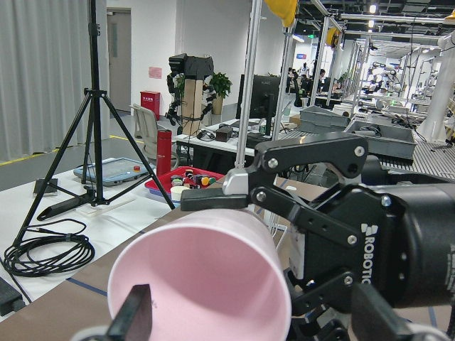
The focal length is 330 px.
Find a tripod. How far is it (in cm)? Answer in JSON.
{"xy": [94, 197], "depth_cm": 120.5}
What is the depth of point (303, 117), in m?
2.447
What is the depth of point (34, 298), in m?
0.732
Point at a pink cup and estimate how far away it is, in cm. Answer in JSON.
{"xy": [209, 264], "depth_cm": 20.7}
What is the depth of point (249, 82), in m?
1.351
